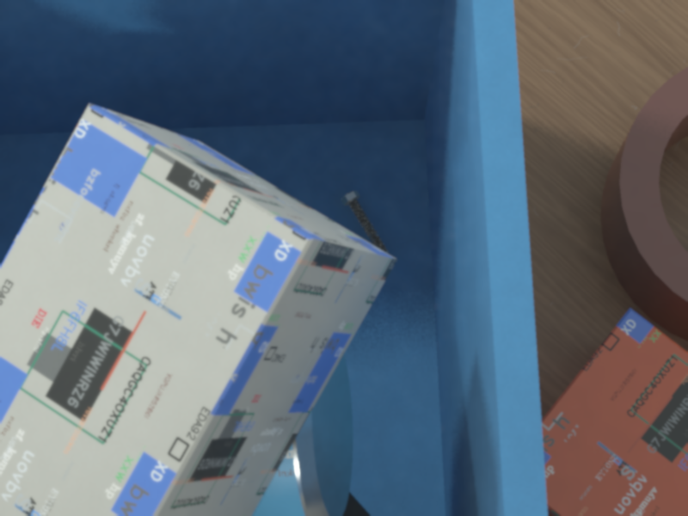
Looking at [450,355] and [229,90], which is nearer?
[450,355]

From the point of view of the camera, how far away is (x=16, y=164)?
72.2cm

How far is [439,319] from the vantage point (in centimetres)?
68.7

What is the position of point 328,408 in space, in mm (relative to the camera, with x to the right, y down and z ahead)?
(-4, 45, 550)

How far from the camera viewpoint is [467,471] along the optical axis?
585 mm

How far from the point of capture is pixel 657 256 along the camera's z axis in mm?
669

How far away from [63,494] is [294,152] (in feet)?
0.957

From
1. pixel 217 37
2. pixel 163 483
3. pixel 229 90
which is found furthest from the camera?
pixel 229 90

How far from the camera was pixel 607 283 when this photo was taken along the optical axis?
2.349 feet

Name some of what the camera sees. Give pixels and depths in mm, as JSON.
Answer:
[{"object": "bolt", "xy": [363, 218], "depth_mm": 713}]

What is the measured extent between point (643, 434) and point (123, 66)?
0.726 ft

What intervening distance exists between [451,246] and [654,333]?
0.272 feet

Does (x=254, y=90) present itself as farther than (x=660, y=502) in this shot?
Yes

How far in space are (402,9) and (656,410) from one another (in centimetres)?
16.3

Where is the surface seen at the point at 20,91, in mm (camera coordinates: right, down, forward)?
(-117, -60, 676)

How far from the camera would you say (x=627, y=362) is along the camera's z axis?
643mm

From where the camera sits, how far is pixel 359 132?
726mm

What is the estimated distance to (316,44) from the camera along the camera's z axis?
64.1cm
